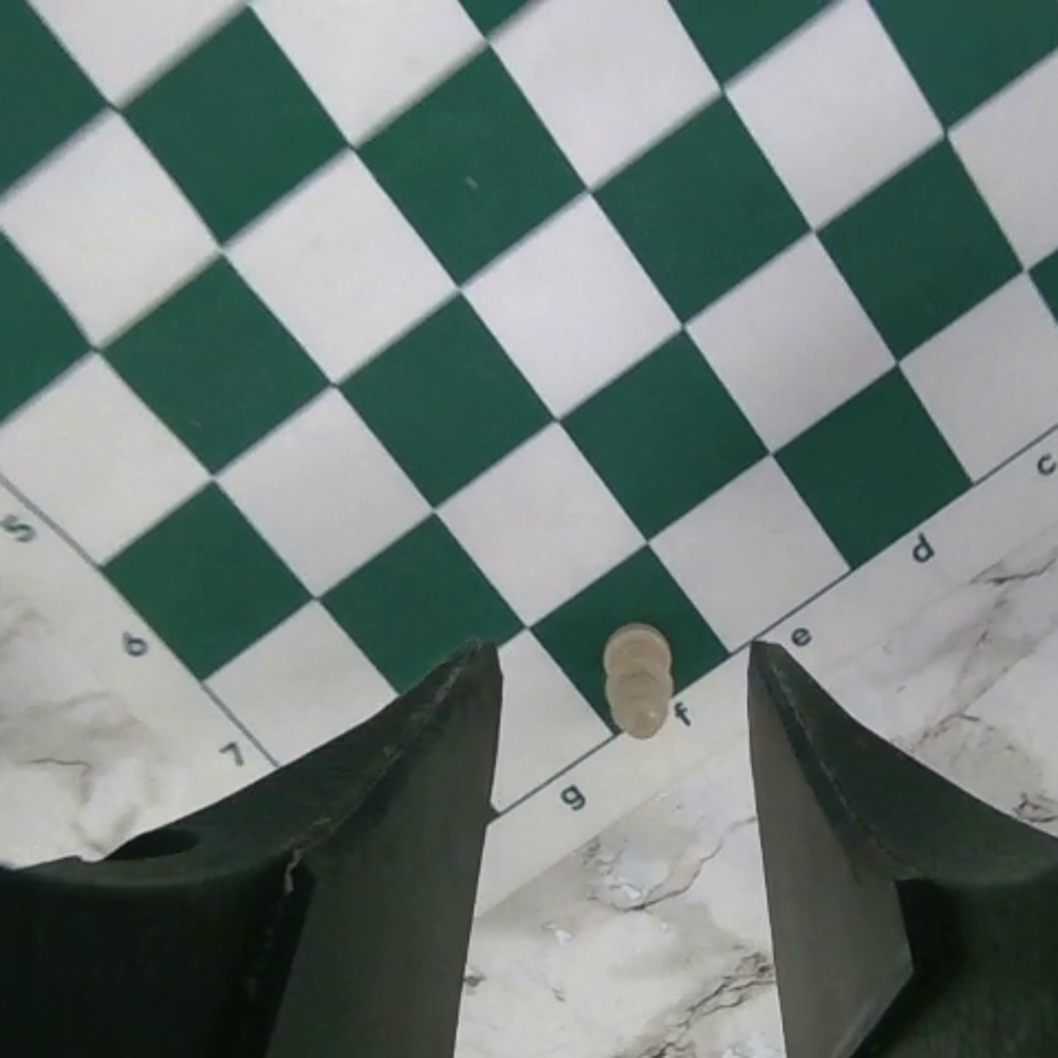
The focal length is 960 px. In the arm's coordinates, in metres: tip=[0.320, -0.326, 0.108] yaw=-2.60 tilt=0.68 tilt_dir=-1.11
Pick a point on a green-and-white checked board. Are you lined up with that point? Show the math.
Green-and-white checked board: pixel (389, 329)
Where the gripper would land, going straight down: (610, 546)
Offset right in the picture ≈ -0.051 m
Offset up in the picture ≈ 0.053 m
Picture right, in the arm's axes = (cos(yaw), sin(yaw)) = (cos(-2.60), sin(-2.60)) = (-0.857, -0.516)
Picture up, in the arm's axes = (-sin(yaw), cos(yaw)) = (0.516, -0.857)
Move = offset right × picture right + offset up × picture up = -0.051 × (-0.857, -0.516) + 0.053 × (0.516, -0.857) = (0.071, -0.019) m
Target = tip + move = (0.320, -0.326) + (0.071, -0.019) = (0.391, -0.345) m
Distance to move = √(0.071² + (-0.019)²) = 0.073 m
Lined up (within 0.02 m)? 0.073 ≥ 0.02, so no
